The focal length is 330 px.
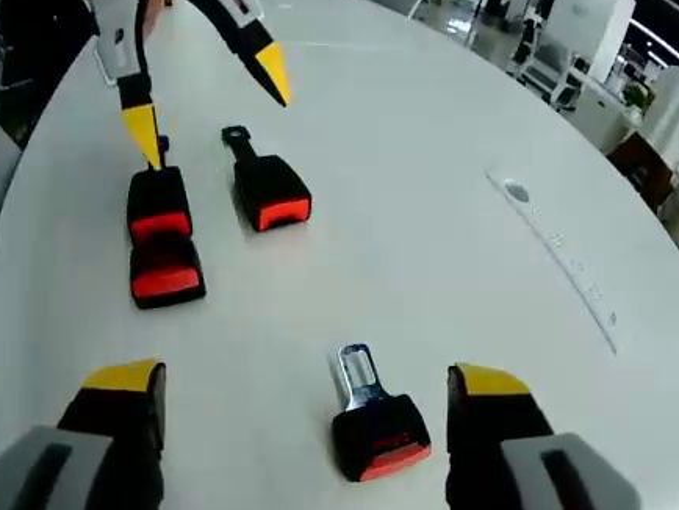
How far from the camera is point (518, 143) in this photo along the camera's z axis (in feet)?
1.694

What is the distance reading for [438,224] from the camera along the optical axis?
1.067ft

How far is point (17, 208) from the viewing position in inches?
8.28

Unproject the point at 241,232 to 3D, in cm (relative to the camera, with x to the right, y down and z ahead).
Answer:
(-8.0, -1.8, 26.4)

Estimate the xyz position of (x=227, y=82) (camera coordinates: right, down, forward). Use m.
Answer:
(-0.161, -0.256, 0.423)

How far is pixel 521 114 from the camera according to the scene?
625 mm

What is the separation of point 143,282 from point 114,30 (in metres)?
0.166

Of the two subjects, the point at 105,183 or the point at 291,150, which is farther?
the point at 291,150

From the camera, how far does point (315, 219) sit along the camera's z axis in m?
0.290

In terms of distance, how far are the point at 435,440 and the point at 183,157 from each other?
13.40 inches

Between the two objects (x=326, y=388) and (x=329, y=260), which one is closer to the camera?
(x=326, y=388)

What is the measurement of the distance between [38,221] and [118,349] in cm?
16.4

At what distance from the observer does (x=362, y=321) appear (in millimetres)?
241

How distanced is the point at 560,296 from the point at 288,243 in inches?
11.74

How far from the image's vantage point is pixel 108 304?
19.5 centimetres

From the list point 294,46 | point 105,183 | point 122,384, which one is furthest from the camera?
point 294,46

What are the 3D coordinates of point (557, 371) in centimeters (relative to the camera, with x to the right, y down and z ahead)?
(20.9, 11.3, 24.9)

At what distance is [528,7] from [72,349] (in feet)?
21.367

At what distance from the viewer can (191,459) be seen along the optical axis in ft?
0.509

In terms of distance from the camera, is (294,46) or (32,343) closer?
(32,343)

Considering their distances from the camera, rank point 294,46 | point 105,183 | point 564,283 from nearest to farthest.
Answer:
point 105,183 → point 564,283 → point 294,46

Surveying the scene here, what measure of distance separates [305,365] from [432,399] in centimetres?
9.4

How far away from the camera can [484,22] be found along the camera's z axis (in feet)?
14.184
